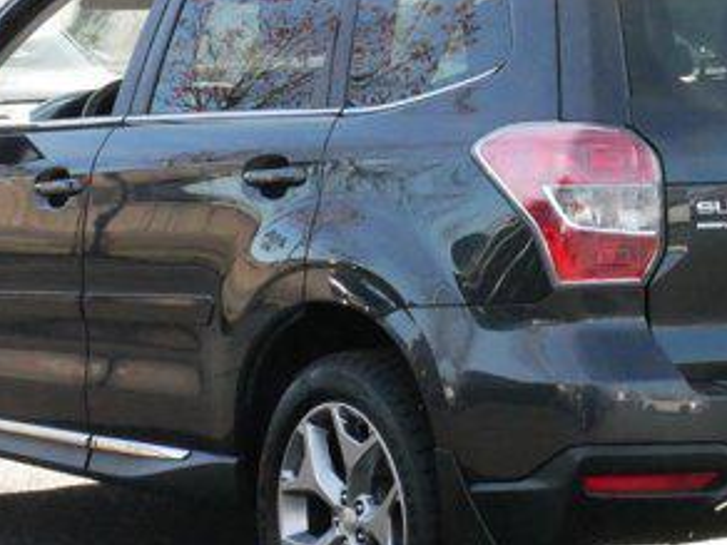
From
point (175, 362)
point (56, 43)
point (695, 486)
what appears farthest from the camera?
point (56, 43)

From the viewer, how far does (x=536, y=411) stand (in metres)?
5.09

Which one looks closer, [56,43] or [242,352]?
[242,352]

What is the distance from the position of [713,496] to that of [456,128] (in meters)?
0.91

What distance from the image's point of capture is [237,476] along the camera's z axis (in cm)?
601

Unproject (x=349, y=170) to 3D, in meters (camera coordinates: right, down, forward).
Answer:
(-0.03, -0.22, 5.57)

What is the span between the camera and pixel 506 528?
17.0 ft

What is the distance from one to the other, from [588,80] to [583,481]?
0.78 metres

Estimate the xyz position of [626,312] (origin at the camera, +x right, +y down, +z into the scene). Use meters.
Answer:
(0.51, 0.08, 5.07)

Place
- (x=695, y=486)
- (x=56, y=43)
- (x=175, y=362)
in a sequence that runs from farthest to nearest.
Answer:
(x=56, y=43), (x=175, y=362), (x=695, y=486)

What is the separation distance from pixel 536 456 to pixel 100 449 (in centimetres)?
167

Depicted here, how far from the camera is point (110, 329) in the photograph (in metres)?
6.37

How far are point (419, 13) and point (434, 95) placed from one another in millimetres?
257

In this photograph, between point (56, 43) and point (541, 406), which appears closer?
point (541, 406)

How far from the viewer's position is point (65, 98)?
700 centimetres

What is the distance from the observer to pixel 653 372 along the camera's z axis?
5.05 metres

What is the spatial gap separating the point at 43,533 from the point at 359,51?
2.35 metres

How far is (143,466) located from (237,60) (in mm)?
993

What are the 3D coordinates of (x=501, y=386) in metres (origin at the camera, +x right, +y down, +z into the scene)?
(0.27, 0.22, 5.12)

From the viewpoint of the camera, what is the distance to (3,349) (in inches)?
269

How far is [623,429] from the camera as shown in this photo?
5030 millimetres

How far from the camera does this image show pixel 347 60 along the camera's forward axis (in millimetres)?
5775

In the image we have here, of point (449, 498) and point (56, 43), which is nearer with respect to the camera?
point (449, 498)
